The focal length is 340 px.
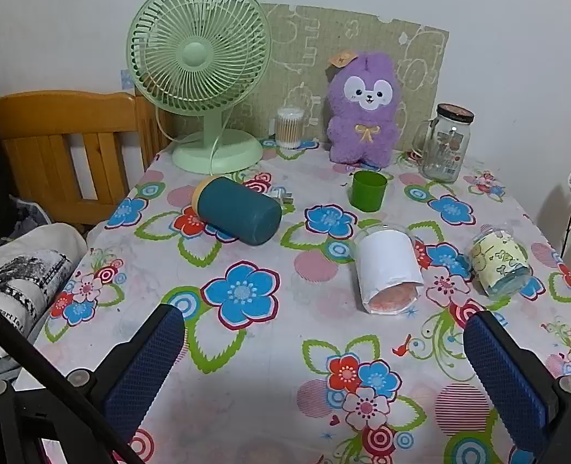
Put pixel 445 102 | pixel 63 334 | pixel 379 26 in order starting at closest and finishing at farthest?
pixel 63 334
pixel 379 26
pixel 445 102

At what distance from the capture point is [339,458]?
223 millimetres

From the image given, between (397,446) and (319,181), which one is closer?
(397,446)

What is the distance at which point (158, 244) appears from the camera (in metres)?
0.419

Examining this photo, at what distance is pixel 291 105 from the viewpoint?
666 millimetres

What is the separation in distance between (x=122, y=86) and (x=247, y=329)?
24.19 inches

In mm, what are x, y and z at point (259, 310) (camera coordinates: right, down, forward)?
(-29, 82, 346)

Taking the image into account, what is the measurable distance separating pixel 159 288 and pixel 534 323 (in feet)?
1.484

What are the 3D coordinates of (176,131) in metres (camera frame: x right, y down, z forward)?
(-0.245, -0.218, 0.695)

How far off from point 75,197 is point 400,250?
84.1cm

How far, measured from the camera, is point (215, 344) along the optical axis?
1.016 ft

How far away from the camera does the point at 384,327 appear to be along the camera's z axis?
0.331 meters

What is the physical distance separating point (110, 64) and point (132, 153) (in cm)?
22.1

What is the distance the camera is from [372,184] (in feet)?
1.685

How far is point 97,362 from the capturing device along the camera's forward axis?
0.276 m

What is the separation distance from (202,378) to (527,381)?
0.272m

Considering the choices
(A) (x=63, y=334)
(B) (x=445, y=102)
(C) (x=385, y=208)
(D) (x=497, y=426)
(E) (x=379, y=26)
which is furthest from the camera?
(B) (x=445, y=102)

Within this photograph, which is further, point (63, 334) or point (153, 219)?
point (153, 219)

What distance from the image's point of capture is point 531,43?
0.519 m

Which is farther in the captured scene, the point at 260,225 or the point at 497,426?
the point at 260,225

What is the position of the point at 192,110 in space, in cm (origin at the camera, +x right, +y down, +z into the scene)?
(-14.9, -18.7, 49.0)

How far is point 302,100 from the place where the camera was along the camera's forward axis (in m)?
0.660

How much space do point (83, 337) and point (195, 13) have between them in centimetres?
42.4
